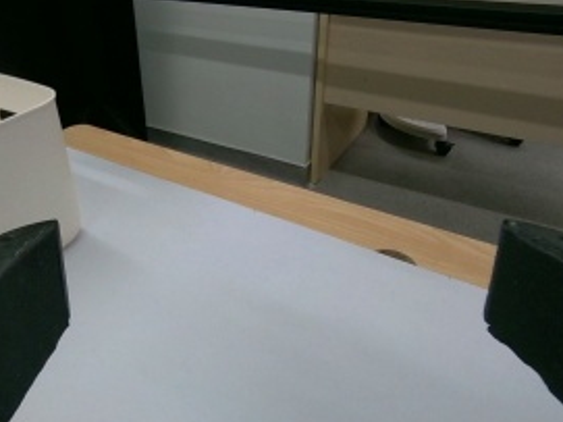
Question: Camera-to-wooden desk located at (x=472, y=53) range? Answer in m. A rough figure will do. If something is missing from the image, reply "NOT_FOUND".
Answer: Estimated at 1.3 m.

